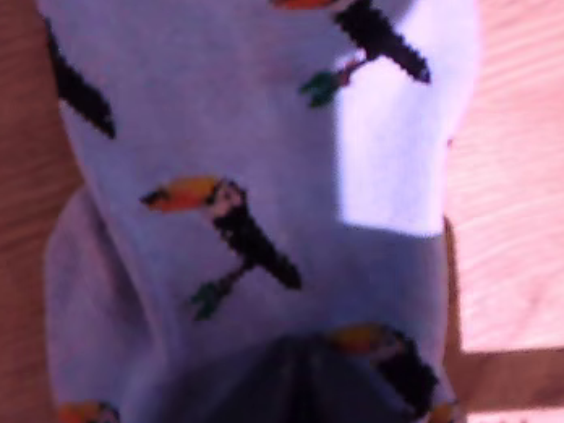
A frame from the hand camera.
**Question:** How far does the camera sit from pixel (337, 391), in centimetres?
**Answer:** 10.7cm

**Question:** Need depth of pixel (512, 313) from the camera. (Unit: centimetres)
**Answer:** 14.2cm

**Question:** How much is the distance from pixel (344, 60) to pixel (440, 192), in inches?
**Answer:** 1.1in

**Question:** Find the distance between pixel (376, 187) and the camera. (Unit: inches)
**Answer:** 5.1in

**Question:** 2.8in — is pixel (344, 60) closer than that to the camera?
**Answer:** no

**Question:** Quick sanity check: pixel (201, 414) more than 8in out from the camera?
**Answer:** no

